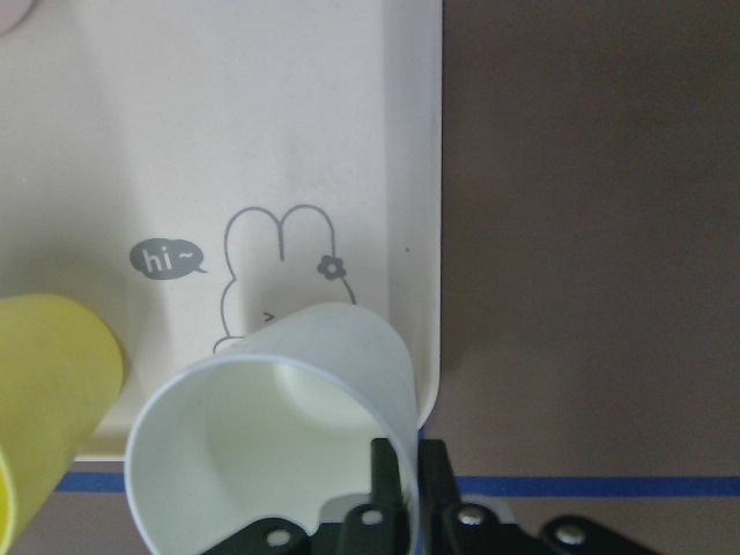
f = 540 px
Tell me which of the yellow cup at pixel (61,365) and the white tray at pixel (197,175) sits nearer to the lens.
yellow cup
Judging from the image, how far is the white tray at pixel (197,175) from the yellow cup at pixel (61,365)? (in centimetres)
7.9
